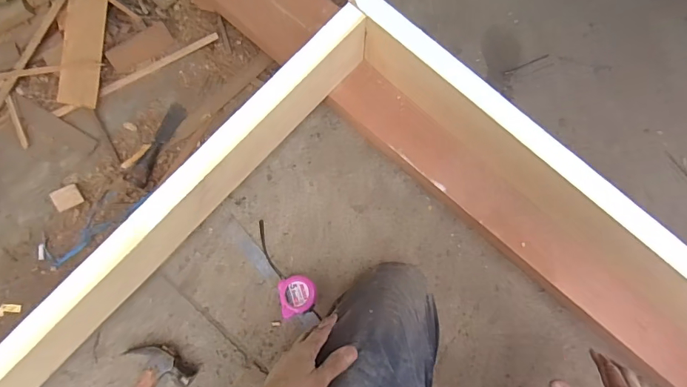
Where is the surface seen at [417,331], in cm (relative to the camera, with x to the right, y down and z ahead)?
(10.5, 19.7, 61.3)

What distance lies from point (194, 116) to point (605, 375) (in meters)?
0.827

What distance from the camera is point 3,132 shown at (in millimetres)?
867

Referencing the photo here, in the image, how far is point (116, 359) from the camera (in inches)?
30.62

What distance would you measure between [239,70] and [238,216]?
32.4cm

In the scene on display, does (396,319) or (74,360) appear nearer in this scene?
(396,319)

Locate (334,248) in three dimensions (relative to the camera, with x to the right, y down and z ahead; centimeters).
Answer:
(-1.6, 10.3, 79.9)

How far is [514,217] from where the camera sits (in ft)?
2.382

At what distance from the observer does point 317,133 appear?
84.2 centimetres

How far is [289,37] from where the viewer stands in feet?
2.787

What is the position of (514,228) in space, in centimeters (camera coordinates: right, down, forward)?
(29.0, 6.0, 72.8)

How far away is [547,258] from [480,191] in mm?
159

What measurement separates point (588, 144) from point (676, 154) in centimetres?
16.5

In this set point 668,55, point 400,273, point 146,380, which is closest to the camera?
point 400,273

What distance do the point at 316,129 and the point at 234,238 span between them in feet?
0.861

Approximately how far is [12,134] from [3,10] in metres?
0.250

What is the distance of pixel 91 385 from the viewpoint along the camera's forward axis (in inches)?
30.48

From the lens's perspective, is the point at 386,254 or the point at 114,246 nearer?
the point at 114,246

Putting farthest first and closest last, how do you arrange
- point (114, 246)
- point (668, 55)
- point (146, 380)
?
point (668, 55), point (146, 380), point (114, 246)

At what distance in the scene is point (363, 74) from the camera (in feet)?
2.692

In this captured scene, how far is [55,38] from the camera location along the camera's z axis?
2.905ft

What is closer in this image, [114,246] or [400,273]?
[114,246]

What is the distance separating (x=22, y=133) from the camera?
866 millimetres
